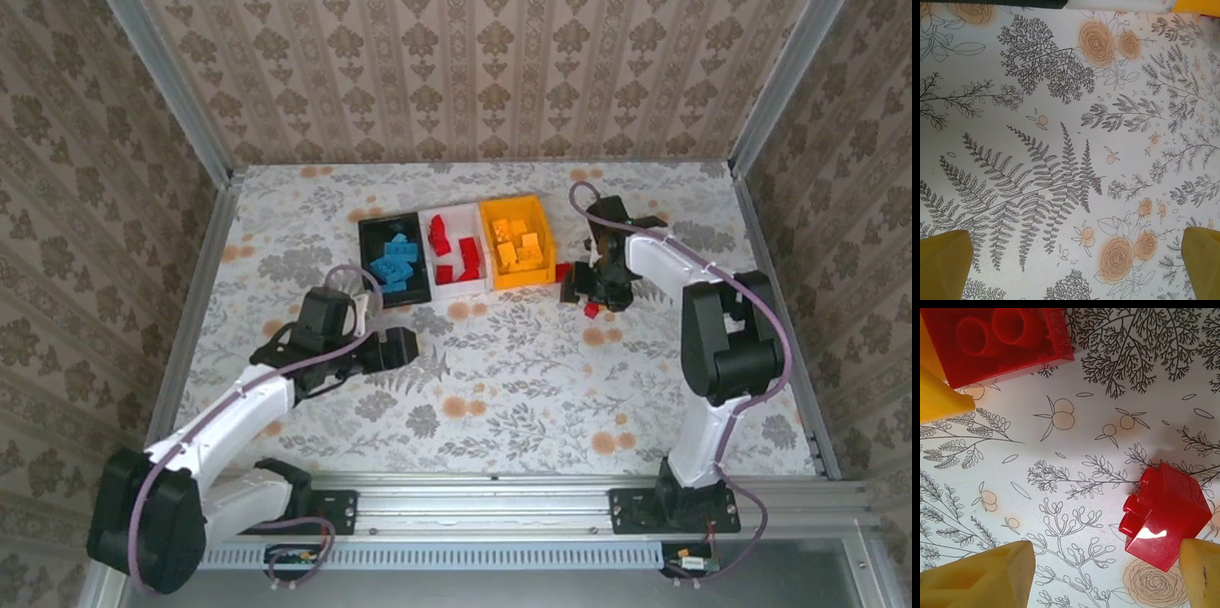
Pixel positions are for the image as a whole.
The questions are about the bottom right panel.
Q1. How wide does the hand have to open to take the small red brick near 1166,517?
(1) 3.3 centimetres
(2) 14.0 centimetres
(3) 6.8 centimetres
A1. (1)

Q2. The larger red brick near 1004,340 or the flower-printed cloth near 1091,401: which one is farther away from the camera?
(1) the larger red brick
(2) the flower-printed cloth
A2. (2)

